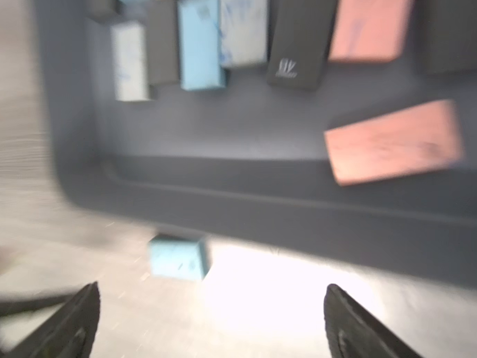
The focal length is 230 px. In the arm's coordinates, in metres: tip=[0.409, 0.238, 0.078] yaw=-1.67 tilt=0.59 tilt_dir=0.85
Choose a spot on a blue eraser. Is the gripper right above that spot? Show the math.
Blue eraser: pixel (177, 256)
Spot straight below the gripper: (263, 235)
Gap right in the image ≈ -0.059 m
Gap up in the image ≈ -0.023 m
Image right, in the arm's axes = (cos(yaw), sin(yaw)) = (cos(-1.67), sin(-1.67)) = (-0.099, -0.995)
Image up, in the arm's axes = (-sin(yaw), cos(yaw)) = (0.995, -0.099)
Move = gap right × image right + gap up × image up = -0.059 × (-0.099, -0.995) + (-0.023) × (0.995, -0.099) = (-0.017, 0.061) m
Goal = tip + move = (0.409, 0.238) + (-0.017, 0.061) = (0.392, 0.299) m
Distance to move = √((-0.017)² + 0.061²) = 0.063 m
Lined up (within 0.02 m)? 0.063 ≥ 0.02, so no
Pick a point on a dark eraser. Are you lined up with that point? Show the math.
Dark eraser: pixel (161, 11)
Spot straight below the gripper: (263, 235)
Gap right in the image ≈ -0.065 m
Gap up in the image ≈ 0.129 m
Image right, in the arm's axes = (cos(yaw), sin(yaw)) = (cos(-1.67), sin(-1.67)) = (-0.099, -0.995)
Image up, in the arm's axes = (-sin(yaw), cos(yaw)) = (0.995, -0.099)
Move = gap right × image right + gap up × image up = -0.065 × (-0.099, -0.995) + 0.129 × (0.995, -0.099) = (0.135, 0.052) m
Goal = tip + move = (0.409, 0.238) + (0.135, 0.052) = (0.544, 0.290) m
Distance to move = √(0.135² + 0.052²) = 0.145 m
Lined up (within 0.02 m)? 0.145 ≥ 0.02, so no
